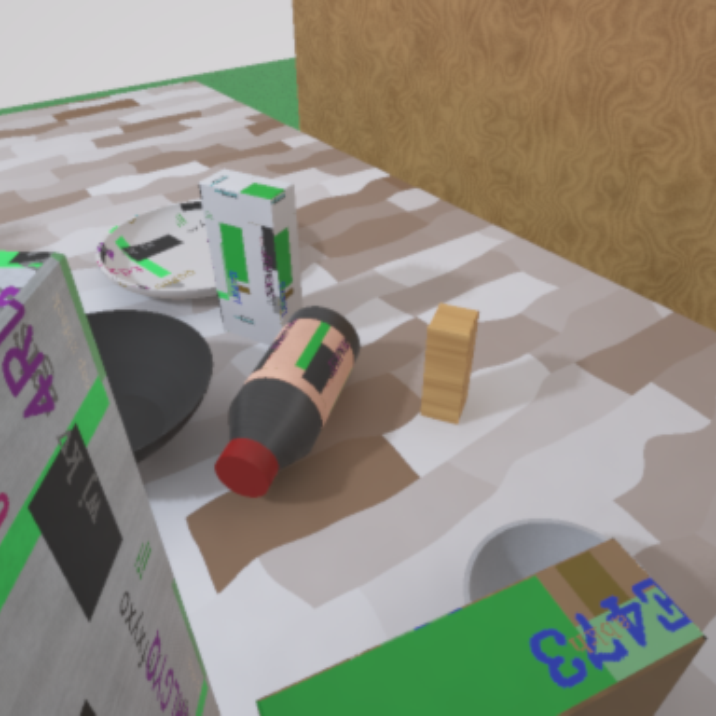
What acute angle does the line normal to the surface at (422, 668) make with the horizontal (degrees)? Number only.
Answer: 90
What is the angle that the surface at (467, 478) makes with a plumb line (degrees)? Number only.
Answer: 90
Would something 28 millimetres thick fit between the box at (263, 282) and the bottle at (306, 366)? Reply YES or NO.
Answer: NO
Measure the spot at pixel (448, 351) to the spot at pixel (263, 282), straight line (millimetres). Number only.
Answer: 137
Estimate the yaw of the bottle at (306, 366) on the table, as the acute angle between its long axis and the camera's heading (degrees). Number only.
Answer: 17
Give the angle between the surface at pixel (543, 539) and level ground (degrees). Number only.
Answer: 62
